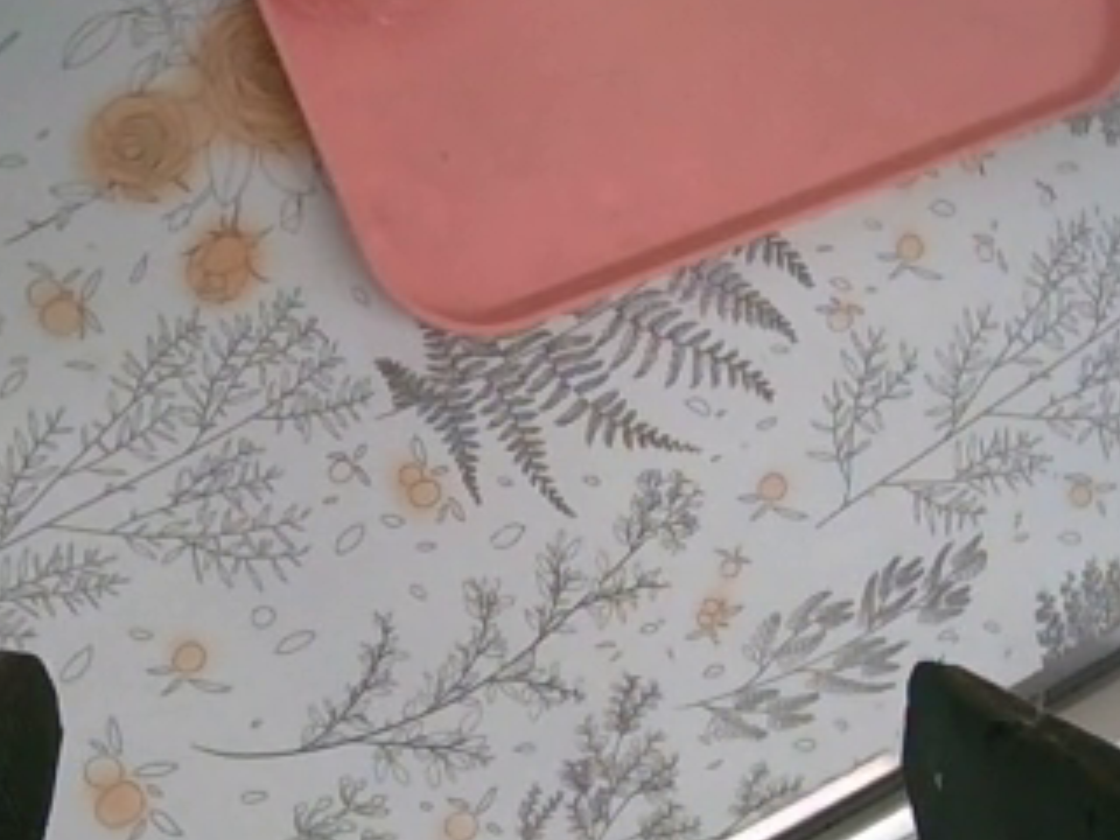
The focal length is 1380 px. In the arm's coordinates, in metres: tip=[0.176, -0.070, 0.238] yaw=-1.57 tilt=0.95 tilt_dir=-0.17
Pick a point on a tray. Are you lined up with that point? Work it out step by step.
Tray: pixel (757, 57)
Where the gripper would land if it went straight down: (291, 632)
Error right in the picture ≈ 0.138 m
Error up in the picture ≈ 0.172 m
Picture right, in the arm's axes = (cos(yaw), sin(yaw)) = (cos(-1.57), sin(-1.57)) = (0.001, -1.000)
Picture up, in the arm's axes = (-sin(yaw), cos(yaw)) = (1.000, 0.001)
Move = error right * picture right + error up * picture up = 0.138 * (0.001, -1.000) + 0.172 * (1.000, 0.001) = (0.172, -0.138) m
Goal = tip + move = (0.176, -0.070) + (0.172, -0.138) = (0.348, -0.208) m
Length of the move = sqrt(0.172^2 + (-0.138)^2) = 0.221 m
Lined up (within 0.02 m)? 0.221 >= 0.02, so no
